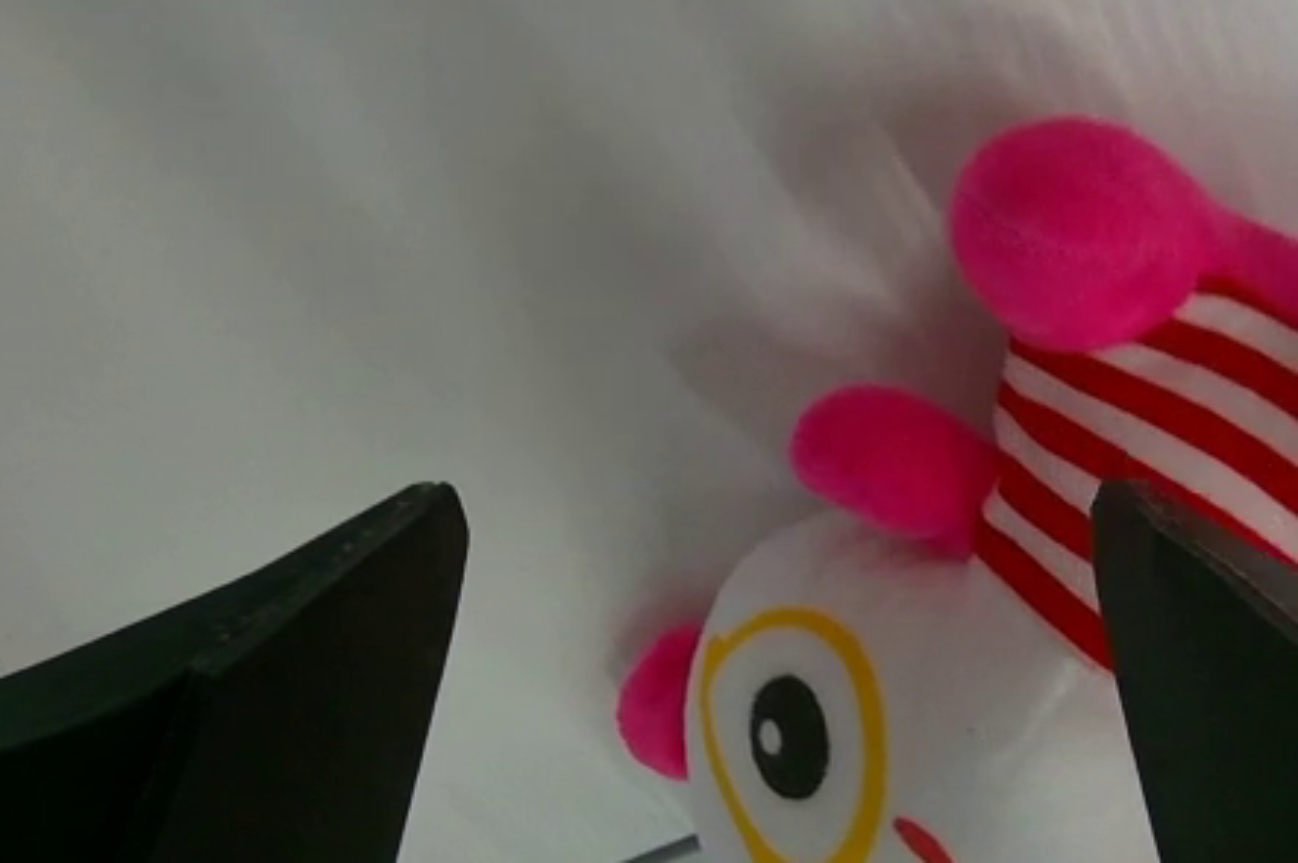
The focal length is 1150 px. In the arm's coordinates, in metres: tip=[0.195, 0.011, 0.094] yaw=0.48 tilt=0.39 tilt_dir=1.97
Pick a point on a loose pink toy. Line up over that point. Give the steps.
Loose pink toy: pixel (1193, 424)
Spot straight below the gripper: (765, 261)
Error right in the image ~ 0.067 m
Error up in the image ~ -0.008 m
Image right, in the arm's axes = (cos(yaw), sin(yaw)) = (cos(0.48), sin(0.48)) = (0.887, 0.462)
Image up, in the arm's axes = (-sin(yaw), cos(yaw)) = (-0.462, 0.887)
Move = error right * image right + error up * image up = 0.067 * (0.887, 0.462) + (-0.008) * (-0.462, 0.887) = (0.063, 0.024) m
Target = tip + move = (0.195, 0.011) + (0.063, 0.024) = (0.258, 0.035) m
Length of the move = sqrt(0.063**2 + 0.024**2) = 0.067 m
Lined up already (within 0.02 m)? 0.067 >= 0.02, so no
